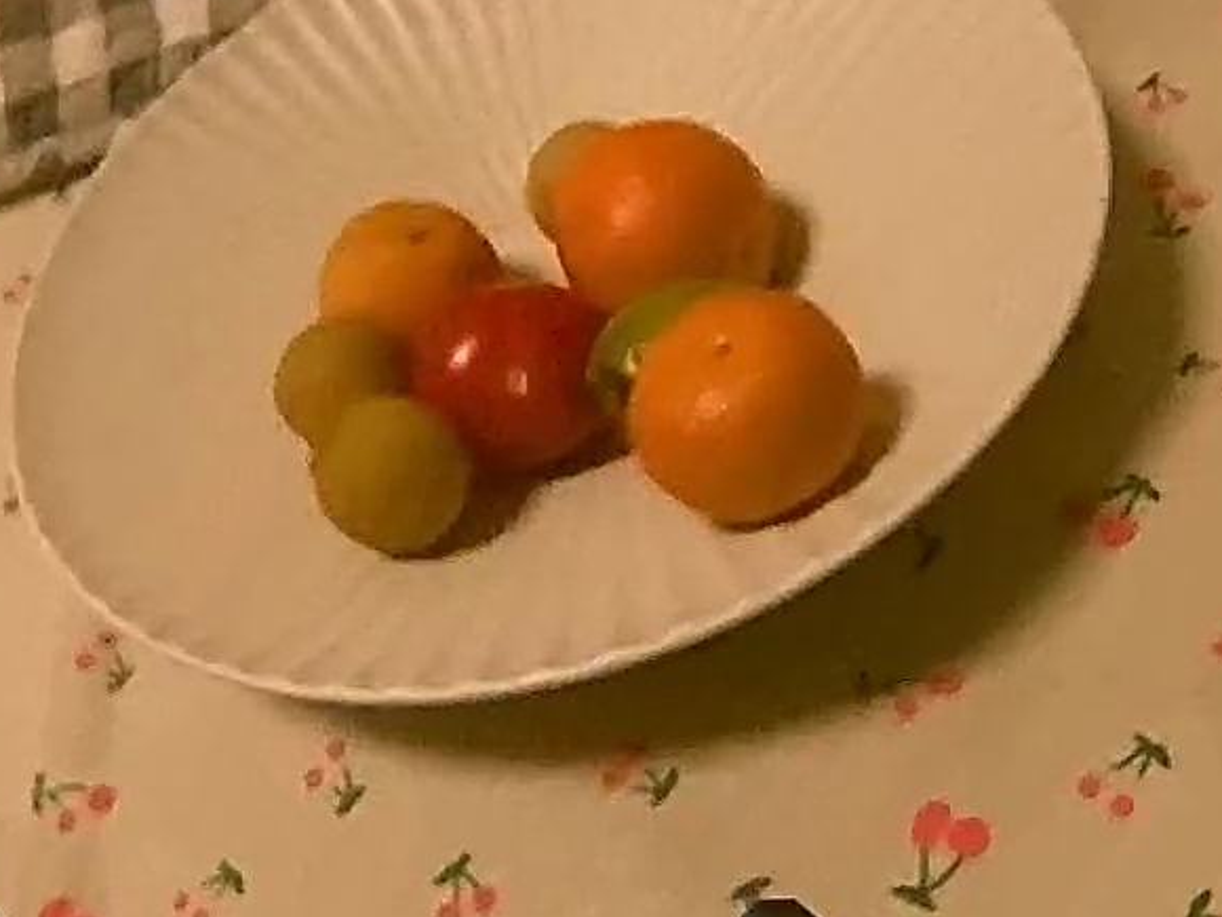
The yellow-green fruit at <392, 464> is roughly 26 millimeters across.
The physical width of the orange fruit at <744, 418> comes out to 35 millimeters.
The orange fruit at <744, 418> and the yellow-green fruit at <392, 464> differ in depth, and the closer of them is the orange fruit.
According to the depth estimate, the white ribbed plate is 294 millimeters from the camera.
